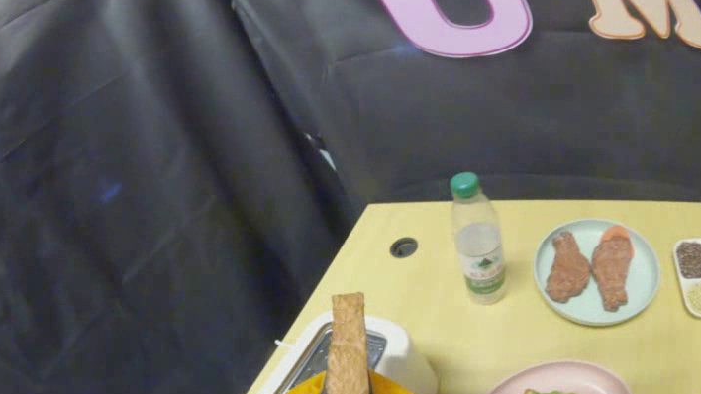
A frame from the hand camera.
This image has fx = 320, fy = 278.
1. Give me the difference in range between the spot at [333, 115] and the toaster at [402, 353], the first being farther. Answer in cm. Roughly is fine. Answer in JSON.
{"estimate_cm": 49}
2. For the spot at [121, 106] and the spot at [565, 359], which is farther from the camera? Answer in JSON.
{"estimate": "spot at [121, 106]"}
3. the depth at the spot at [555, 157] (cm)? Roughly is fine. Answer in JSON.
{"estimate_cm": 60}
4. Depth ordering question: the spot at [587, 64] in front of the spot at [480, 96] relative to the camera? Answer in JSON.
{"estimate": true}
5. what depth is the spot at [74, 250] at
Answer in cm. Roughly is fine. Answer in JSON.
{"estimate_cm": 41}
6. Can you measure the spot at [565, 359] to the toaster at [402, 353] (cm)? Roughly is fine. Answer in JSON.
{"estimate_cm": 22}
